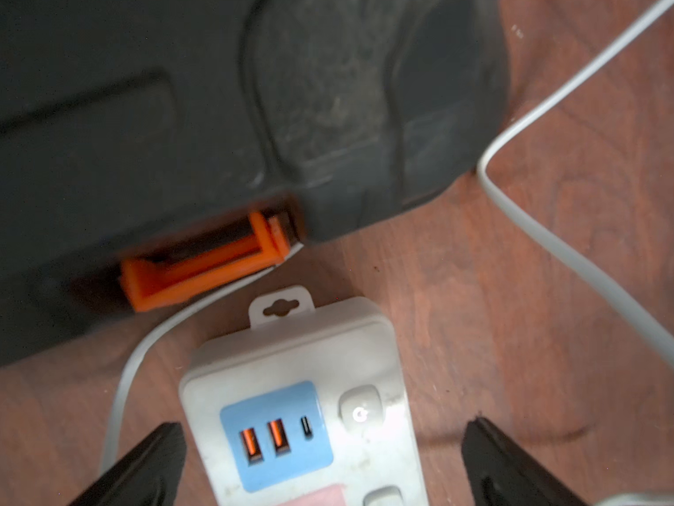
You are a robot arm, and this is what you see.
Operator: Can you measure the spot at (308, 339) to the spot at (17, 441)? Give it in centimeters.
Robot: 12.7
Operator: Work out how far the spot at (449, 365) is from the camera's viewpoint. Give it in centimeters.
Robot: 14.5
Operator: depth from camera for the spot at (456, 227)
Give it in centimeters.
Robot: 13.3
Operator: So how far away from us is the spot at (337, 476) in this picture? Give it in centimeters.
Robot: 11.8
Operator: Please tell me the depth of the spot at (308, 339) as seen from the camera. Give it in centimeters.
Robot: 10.8
